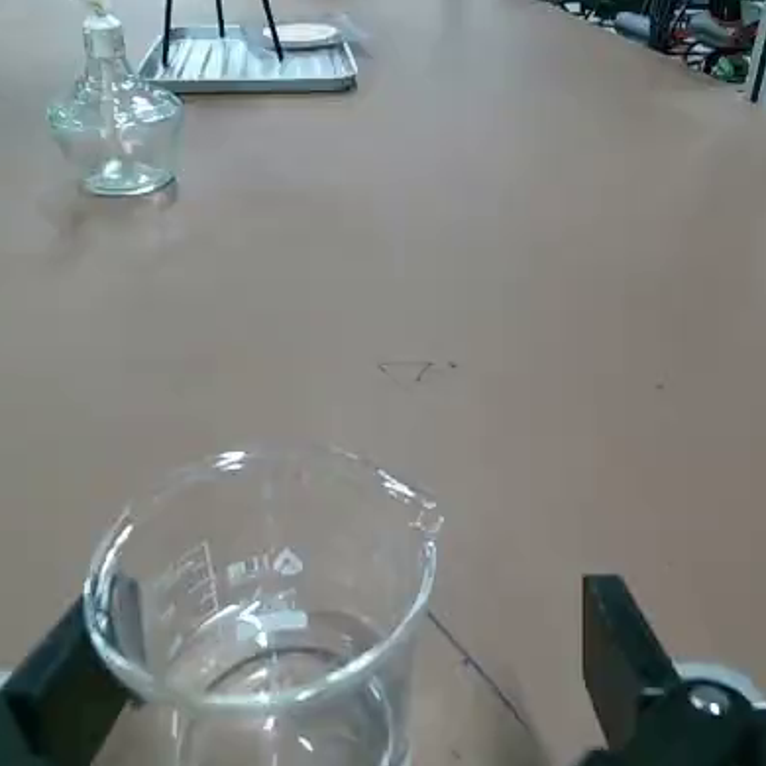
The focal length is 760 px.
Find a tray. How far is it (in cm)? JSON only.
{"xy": [254, 73], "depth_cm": 70.9}
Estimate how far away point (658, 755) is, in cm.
8.2
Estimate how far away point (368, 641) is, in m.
0.180
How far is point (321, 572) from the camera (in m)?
0.169
